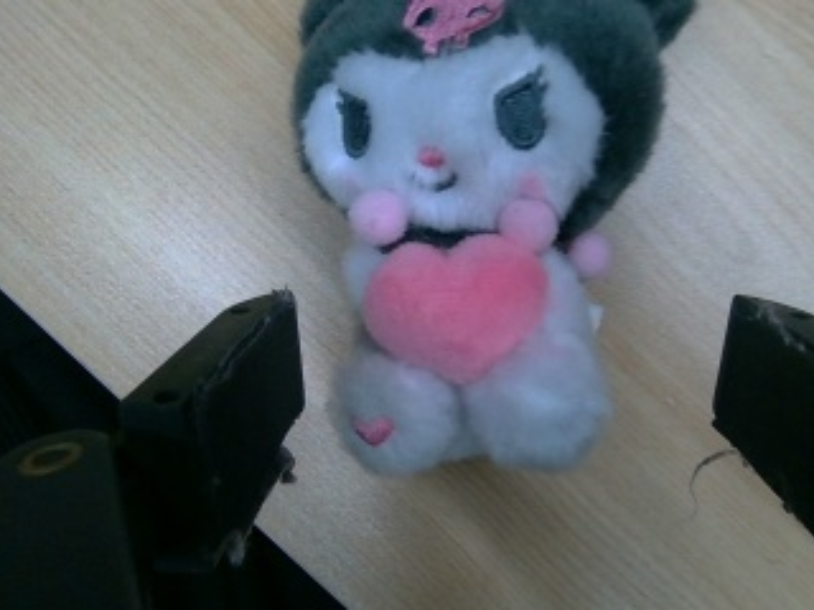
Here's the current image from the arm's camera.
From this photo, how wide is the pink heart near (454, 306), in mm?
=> approximately 29mm
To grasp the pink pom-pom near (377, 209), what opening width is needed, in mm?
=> approximately 11mm
